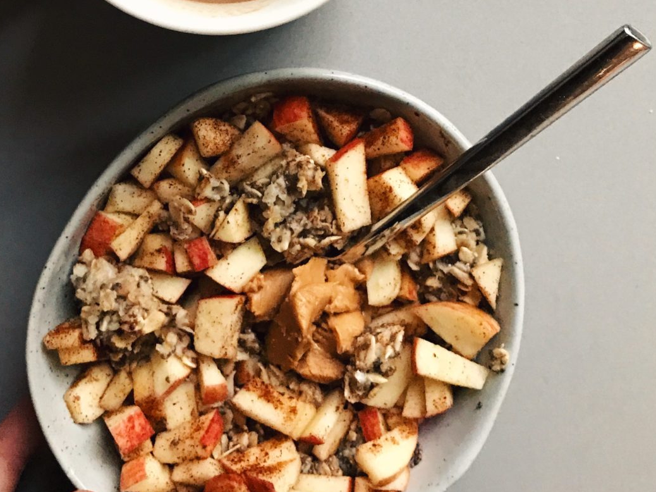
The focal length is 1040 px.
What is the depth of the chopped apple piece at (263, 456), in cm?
30.2
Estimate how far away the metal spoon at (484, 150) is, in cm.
22.9
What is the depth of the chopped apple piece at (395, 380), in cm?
31.0
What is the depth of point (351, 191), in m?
0.302
